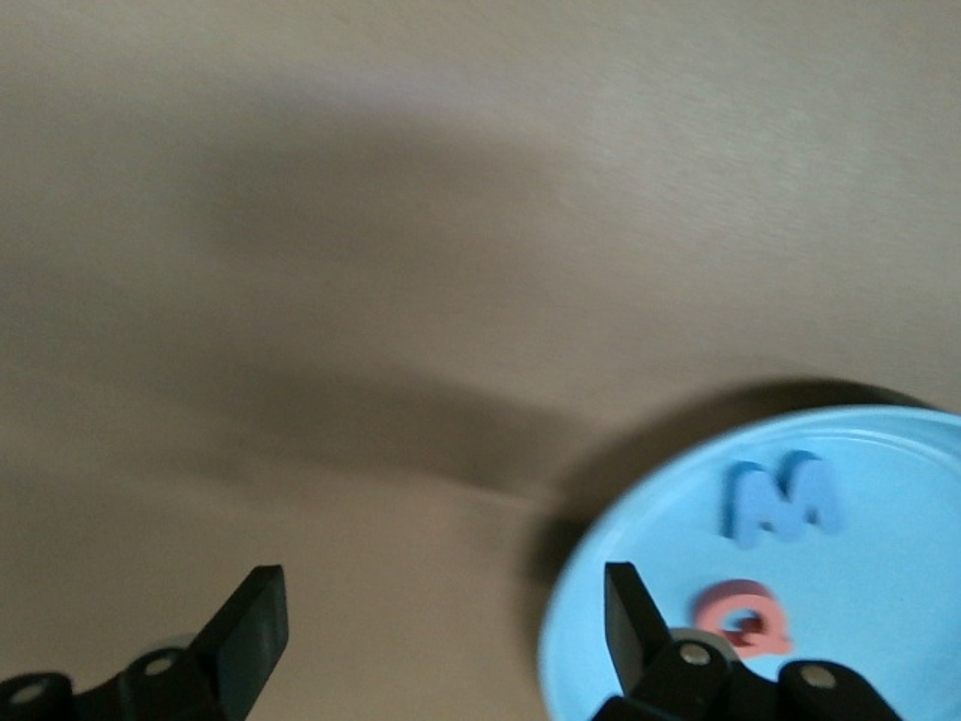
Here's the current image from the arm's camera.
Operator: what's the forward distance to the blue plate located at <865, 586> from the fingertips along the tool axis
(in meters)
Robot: About 0.048 meters, forward only.
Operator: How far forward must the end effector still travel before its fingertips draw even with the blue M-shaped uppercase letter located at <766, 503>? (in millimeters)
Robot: About 35 millimeters.
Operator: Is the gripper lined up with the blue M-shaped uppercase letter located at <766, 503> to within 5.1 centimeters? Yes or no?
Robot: no
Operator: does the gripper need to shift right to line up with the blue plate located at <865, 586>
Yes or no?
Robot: yes
